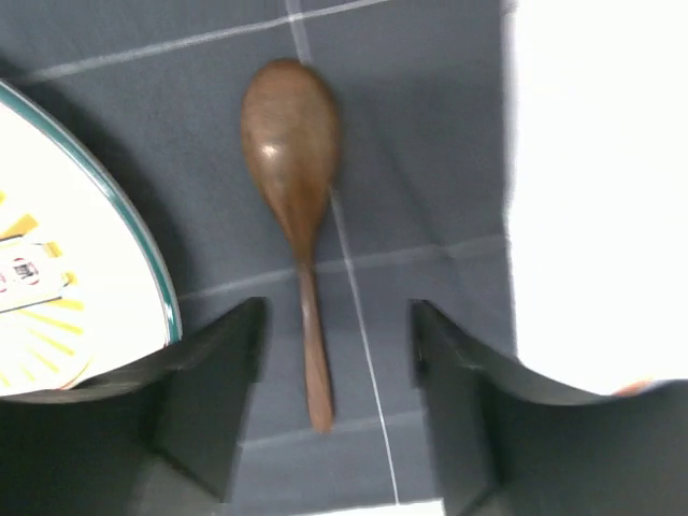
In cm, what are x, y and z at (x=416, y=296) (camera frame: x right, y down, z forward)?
(2.6, 1.7, 17.6)

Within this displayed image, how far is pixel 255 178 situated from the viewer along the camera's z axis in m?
0.149

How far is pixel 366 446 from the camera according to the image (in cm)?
21.2

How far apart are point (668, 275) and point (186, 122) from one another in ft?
0.661

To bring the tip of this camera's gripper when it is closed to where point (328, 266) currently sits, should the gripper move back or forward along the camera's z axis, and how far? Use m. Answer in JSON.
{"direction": "forward", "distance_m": 0.020}

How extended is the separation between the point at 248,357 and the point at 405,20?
0.116 meters

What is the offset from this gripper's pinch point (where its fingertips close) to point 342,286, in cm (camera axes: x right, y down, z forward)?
(0.1, -0.6, 2.5)

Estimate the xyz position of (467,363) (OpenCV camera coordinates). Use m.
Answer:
(0.024, 0.023, 0.088)

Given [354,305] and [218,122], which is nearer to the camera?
[218,122]

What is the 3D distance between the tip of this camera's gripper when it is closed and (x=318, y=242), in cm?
3.0

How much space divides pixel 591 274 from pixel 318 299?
0.379 ft

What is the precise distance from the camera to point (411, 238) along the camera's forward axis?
165 mm

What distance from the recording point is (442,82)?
14.1 cm

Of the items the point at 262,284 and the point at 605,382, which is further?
the point at 605,382

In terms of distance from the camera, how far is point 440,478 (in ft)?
0.330

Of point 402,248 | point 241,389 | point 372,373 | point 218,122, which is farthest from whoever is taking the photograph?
point 372,373

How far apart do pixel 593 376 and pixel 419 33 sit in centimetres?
17.3

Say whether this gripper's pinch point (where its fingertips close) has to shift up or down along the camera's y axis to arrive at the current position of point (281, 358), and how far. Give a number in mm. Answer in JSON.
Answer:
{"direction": "down", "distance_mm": 27}

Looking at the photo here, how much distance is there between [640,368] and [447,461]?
0.158m

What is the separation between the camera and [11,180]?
0.484 feet

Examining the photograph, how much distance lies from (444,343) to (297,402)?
0.398 ft

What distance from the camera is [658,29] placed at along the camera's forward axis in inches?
5.41

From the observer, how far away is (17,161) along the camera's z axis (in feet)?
0.469

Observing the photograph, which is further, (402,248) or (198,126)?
(402,248)

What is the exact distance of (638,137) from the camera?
0.152 meters

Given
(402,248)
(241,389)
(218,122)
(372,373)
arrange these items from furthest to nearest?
(372,373) > (402,248) > (218,122) > (241,389)

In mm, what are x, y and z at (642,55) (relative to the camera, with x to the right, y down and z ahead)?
(97, -67, 141)
